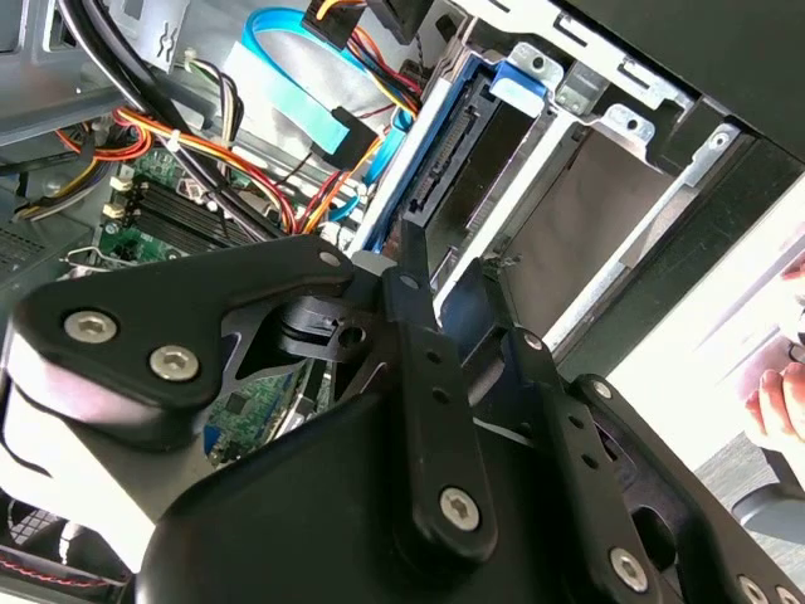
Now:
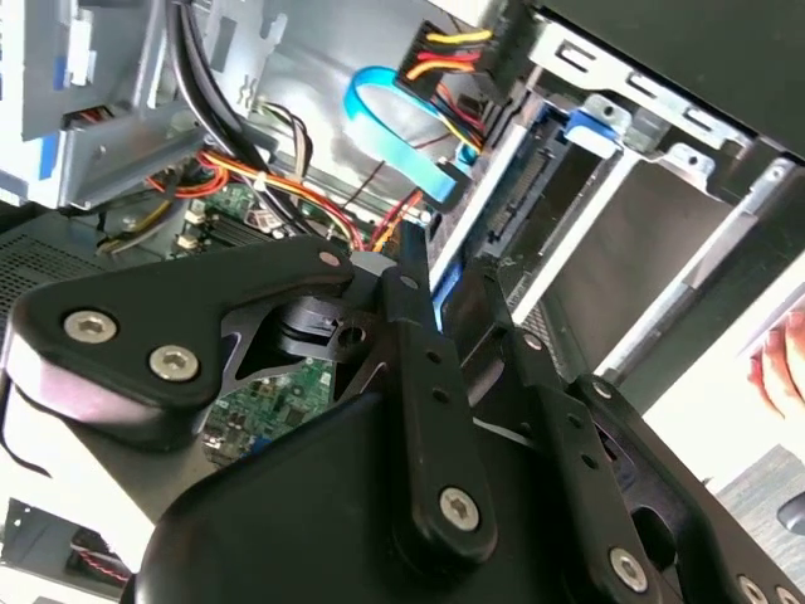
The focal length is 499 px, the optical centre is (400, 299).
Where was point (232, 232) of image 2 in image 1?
[163, 202]
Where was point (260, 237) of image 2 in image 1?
[195, 209]
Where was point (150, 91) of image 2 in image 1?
[42, 30]
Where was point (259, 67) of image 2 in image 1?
[180, 14]
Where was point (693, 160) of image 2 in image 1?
[632, 124]
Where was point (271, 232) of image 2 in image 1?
[204, 203]
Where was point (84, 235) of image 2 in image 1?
[4, 201]
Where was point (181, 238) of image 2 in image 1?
[107, 206]
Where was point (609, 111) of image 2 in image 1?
[538, 63]
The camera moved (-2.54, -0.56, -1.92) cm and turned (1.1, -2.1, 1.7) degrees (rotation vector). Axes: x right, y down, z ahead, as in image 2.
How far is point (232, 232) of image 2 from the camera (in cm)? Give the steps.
Same point in image 1: (163, 202)
Lens distortion: small
Corrected for the turn = (163, 202) rotated by (-1.1, 2.1, -1.7) degrees = (183, 220)
Disparity in x = 183 - 232 = -49 px
Pixels from centre = 183 - 400 = -217 px
Depth = (focal length × move right - pixels from centre × move ahead) / disparity = (499 × (-2.54) - (-217) × (-1.92)) / (-49) = (-1267.46 - 416.64) / (-49) = -1684.1 / (-49) = 34.4 cm
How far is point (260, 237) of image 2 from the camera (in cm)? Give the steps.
Same point in image 1: (195, 209)
Lens distortion: small
Corrected for the turn = (195, 209) rotated by (-1.1, 2.1, -1.7) degrees = (214, 226)
Disparity in x = 214 - 260 = -46 px
Pixels from centre = 214 - 400 = -186 px
Depth = (focal length × move right - pixels from centre × move ahead) / disparity = (499 × (-2.54) - (-186) × (-1.92)) / (-46) = (-1267.46 - 357.12) / (-46) = -1624.58 / (-46) = 35.3 cm
